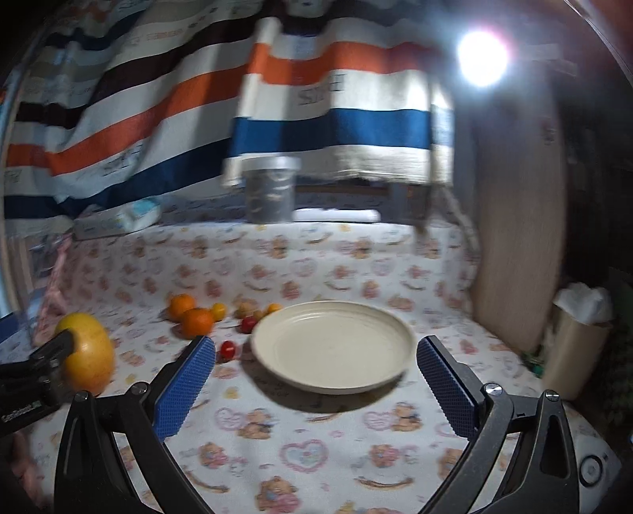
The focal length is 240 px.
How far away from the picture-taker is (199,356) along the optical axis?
9.0 centimetres

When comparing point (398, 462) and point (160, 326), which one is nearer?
point (398, 462)

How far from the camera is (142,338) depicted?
0.926 ft

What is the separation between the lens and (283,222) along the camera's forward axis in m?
0.391

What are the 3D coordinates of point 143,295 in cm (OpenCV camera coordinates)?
(-32.9, 5.6, 37.3)

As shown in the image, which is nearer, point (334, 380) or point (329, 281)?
point (334, 380)

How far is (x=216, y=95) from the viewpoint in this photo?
1.074 feet

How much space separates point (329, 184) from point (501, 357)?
0.480 meters

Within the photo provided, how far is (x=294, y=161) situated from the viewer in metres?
0.364

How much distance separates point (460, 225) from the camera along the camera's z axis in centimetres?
40.0

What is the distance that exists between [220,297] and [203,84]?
1.269 feet

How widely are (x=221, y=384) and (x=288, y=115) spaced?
45.3 centimetres

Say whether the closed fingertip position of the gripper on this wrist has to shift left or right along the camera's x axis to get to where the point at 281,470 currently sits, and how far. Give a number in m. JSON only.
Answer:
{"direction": "left", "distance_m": 0.027}

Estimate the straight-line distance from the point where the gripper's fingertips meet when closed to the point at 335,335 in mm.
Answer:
198

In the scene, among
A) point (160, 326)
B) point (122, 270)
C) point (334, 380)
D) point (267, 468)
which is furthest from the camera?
point (122, 270)

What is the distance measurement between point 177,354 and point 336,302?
9.75 inches

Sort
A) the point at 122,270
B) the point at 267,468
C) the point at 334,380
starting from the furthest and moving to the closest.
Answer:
the point at 122,270
the point at 334,380
the point at 267,468

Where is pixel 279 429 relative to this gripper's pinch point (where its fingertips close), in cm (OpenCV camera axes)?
(-3.3, 10.2, 4.3)

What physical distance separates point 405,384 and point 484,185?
1.197 ft

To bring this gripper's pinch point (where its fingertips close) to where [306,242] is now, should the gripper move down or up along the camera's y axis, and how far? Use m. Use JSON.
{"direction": "up", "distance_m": 0.074}

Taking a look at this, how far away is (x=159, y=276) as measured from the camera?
14.54 inches

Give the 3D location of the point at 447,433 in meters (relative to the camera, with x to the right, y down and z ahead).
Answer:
(0.114, 0.146, 0.152)

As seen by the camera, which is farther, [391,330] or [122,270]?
[122,270]

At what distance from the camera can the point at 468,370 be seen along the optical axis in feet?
0.237

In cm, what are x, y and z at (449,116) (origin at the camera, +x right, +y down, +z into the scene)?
(20.0, -22.5, 27.5)

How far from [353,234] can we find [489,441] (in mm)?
358

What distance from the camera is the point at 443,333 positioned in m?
0.324
